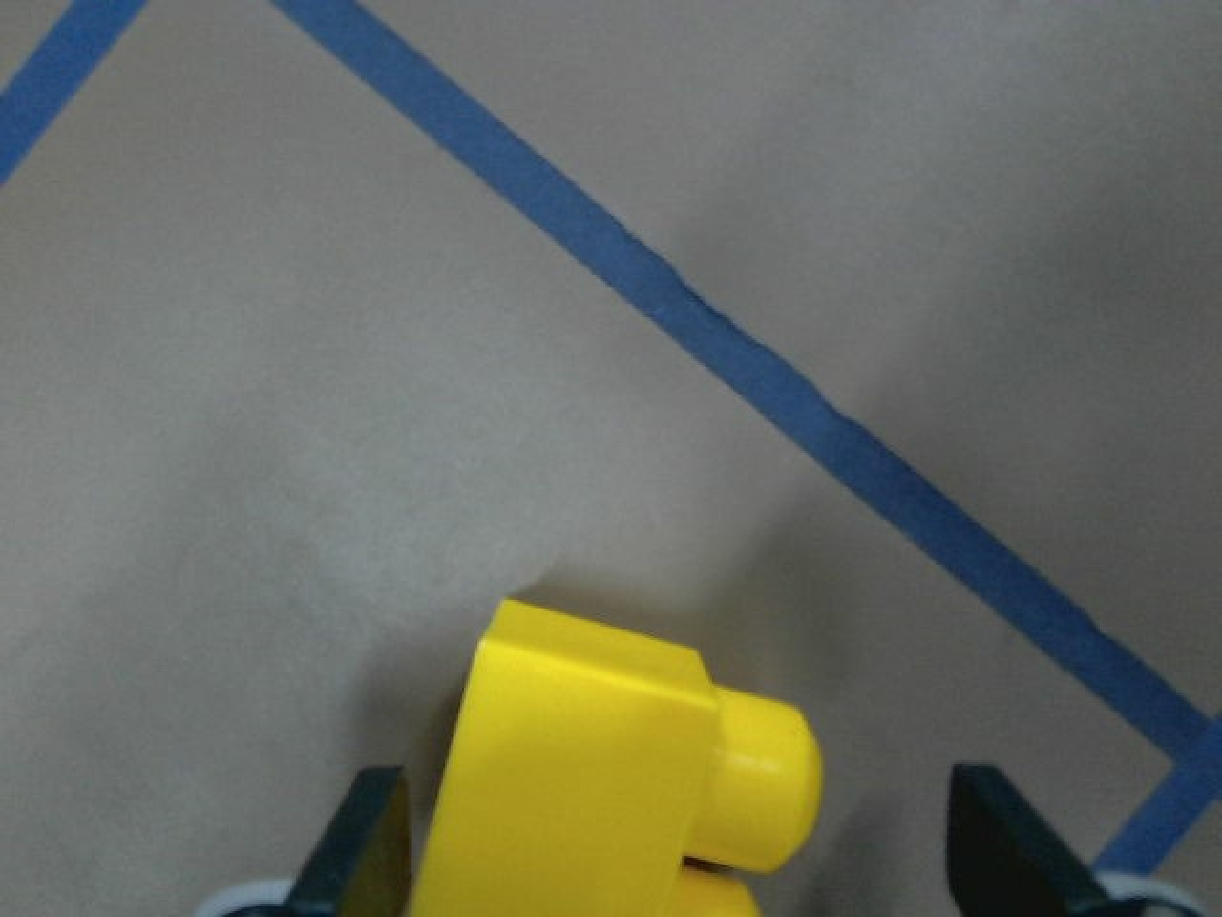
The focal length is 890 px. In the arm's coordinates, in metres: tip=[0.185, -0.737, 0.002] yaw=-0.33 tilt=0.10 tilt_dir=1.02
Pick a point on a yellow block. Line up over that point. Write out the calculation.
Yellow block: at (604, 765)
Where the gripper would land: (684, 779)
Gap right in the picture ~ -0.014 m
Gap up in the picture ~ 0.013 m
Picture right, in the arm's axes = (cos(yaw), sin(yaw)) = (cos(-0.33), sin(-0.33)) = (0.946, -0.324)
Picture up, in the arm's axes = (-sin(yaw), cos(yaw)) = (0.324, 0.946)
Move = gap right * picture right + gap up * picture up = -0.014 * (0.946, -0.324) + 0.013 * (0.324, 0.946) = (-0.009, 0.017) m
Goal = tip + move = (0.185, -0.737) + (-0.009, 0.017) = (0.176, -0.720) m
Distance to move = sqrt((-0.009)**2 + 0.017**2) = 0.019 m
Lined up before the move (within 0.02 m)? 0.019 < 0.02, so yes
